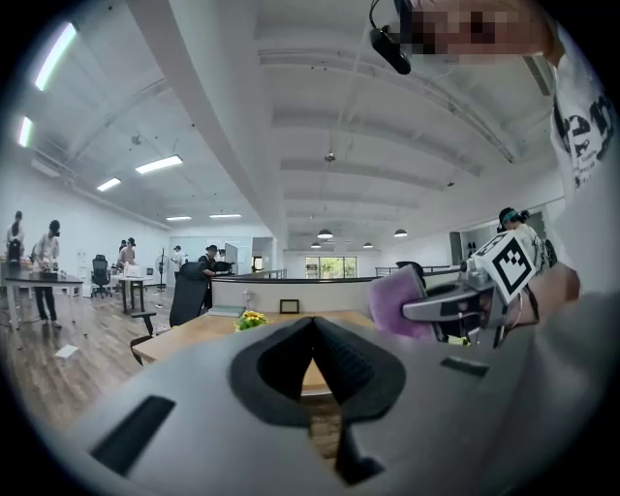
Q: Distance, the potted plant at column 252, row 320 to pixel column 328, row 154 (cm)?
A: It's about 246.6 centimeters.
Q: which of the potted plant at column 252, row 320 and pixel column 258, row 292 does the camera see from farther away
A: I'd go with pixel column 258, row 292.
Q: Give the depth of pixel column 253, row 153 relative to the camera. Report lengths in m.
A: Somewhere near 1.660 meters.
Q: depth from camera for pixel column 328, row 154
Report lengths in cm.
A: Roughly 213.9 centimeters from the viewpoint.
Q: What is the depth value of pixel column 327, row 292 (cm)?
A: Approximately 117.9 centimeters.
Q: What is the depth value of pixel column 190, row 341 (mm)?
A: It's roughly 491 millimeters from the lens.
